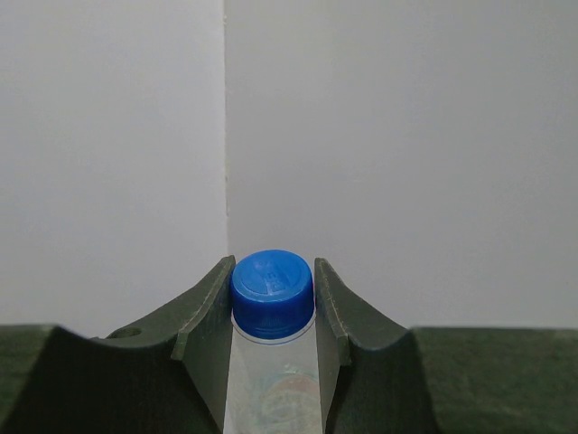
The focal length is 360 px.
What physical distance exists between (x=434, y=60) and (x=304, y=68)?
0.157 m

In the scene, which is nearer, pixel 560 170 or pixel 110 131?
pixel 560 170

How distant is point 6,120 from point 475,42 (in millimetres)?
474

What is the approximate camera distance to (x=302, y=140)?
466mm

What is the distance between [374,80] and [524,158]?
18.2 cm

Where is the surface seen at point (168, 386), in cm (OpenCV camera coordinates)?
(-2.2, 2.9, 6.3)

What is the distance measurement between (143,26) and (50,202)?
23.9 cm

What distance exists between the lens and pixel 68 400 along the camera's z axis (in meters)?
0.041

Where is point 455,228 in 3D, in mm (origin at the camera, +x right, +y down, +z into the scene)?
(185, 8, 399)

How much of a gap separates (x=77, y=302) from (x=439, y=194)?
15.91 inches

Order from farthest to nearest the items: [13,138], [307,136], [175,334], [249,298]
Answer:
[307,136] → [13,138] → [249,298] → [175,334]

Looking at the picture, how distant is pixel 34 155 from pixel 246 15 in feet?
1.039

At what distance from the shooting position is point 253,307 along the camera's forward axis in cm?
11.3

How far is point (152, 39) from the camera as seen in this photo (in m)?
0.434

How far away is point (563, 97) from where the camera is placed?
1.099ft

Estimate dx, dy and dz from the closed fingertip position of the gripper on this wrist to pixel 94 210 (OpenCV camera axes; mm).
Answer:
(-202, -31, 221)

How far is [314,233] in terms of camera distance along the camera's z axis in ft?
1.568

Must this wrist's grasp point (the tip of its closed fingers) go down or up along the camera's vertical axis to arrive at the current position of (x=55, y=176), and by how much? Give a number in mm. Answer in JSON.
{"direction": "up", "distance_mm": 64}

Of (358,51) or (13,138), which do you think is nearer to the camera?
(13,138)

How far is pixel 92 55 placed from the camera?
1.267 feet

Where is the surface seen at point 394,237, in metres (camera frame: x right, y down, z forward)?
(0.125, 0.019, 0.432)

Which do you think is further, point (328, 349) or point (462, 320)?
point (462, 320)

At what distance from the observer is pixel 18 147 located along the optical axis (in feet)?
1.116

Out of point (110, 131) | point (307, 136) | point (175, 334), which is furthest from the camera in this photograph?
point (307, 136)

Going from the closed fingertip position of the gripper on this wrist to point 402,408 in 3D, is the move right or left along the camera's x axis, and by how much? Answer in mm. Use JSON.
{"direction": "right", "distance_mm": 20}

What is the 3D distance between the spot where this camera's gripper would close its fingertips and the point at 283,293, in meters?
0.035

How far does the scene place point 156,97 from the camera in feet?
1.462
